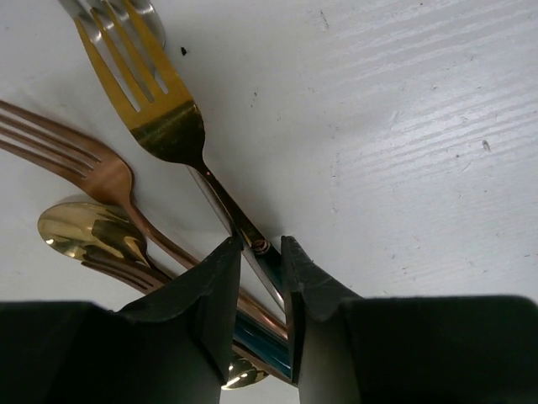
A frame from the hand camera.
### If the robot grabbed at the view's centre and missed the gold spoon seen at <92, 233>, on which side of the gold spoon seen at <92, 233> did that attempt land, right or left?
right

### If the camera were rotated 180 degrees about its viewing axis, would the gold spoon seen at <92, 233> appear to the left of the gripper?
no

